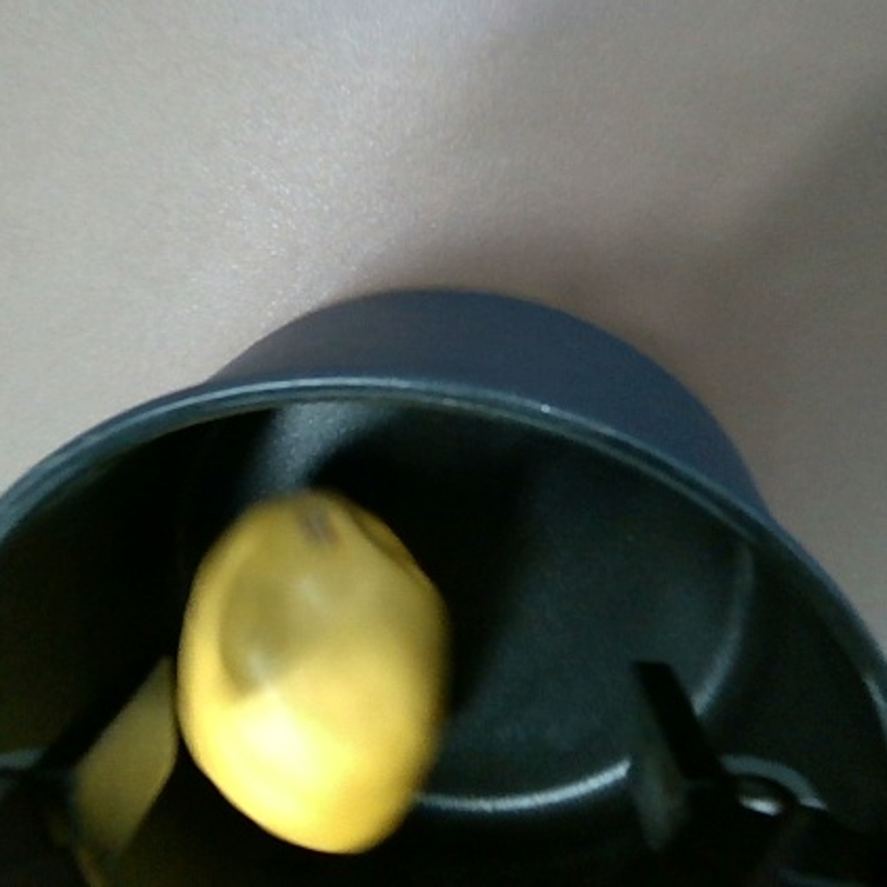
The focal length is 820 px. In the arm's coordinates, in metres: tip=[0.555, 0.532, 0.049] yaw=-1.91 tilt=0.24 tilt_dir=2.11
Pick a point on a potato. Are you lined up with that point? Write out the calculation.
Potato: pixel (312, 687)
Going straight down, the gripper lands at: (406, 681)
Error right in the picture ≈ -0.016 m
Error up in the picture ≈ 0.006 m
Picture right, in the arm's axes = (cos(yaw), sin(yaw)) = (cos(-1.91), sin(-1.91)) = (-0.333, -0.943)
Picture up, in the arm's axes = (-sin(yaw), cos(yaw)) = (0.943, -0.333)
Move = error right * picture right + error up * picture up = -0.016 * (-0.333, -0.943) + 0.006 * (0.943, -0.333) = (0.011, 0.013) m
Goal = tip + move = (0.555, 0.532) + (0.011, 0.013) = (0.566, 0.545) m
Length of the move = sqrt(0.011^2 + 0.013^2) = 0.017 m
Lined up (within 0.02 m)? 0.017 < 0.02, so yes
